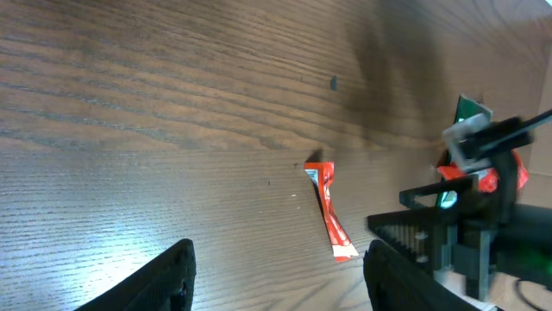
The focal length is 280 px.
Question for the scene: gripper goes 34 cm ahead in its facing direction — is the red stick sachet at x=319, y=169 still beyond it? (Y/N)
N
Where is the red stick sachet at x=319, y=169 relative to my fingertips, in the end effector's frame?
Move 4.8 cm right, 8.6 cm down and 21.6 cm forward.
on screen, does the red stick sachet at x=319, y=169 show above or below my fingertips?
In the picture, the red stick sachet at x=319, y=169 is above the fingertips.
